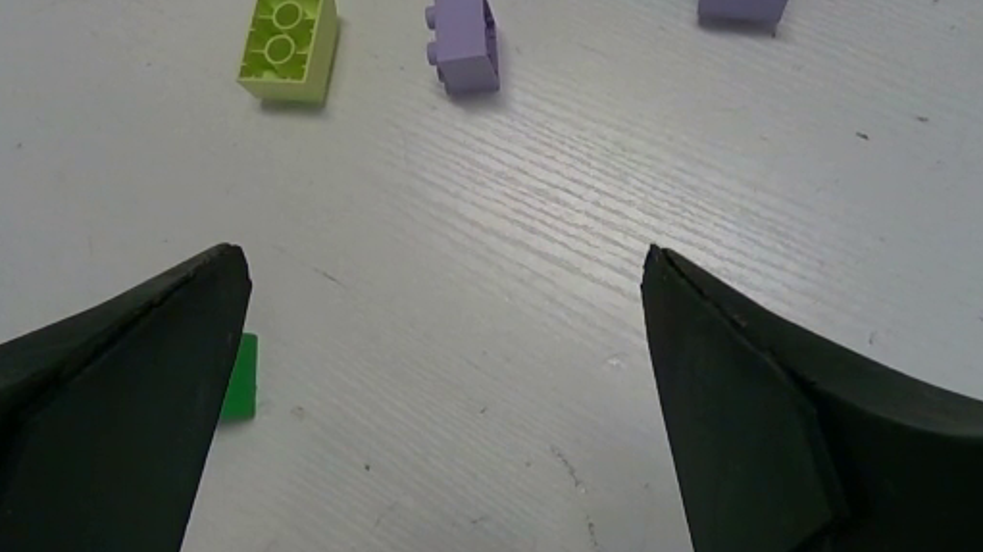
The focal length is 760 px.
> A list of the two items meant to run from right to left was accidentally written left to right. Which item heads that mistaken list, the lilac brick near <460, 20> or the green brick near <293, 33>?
the green brick
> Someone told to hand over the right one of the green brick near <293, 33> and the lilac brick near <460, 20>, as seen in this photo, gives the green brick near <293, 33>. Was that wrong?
yes
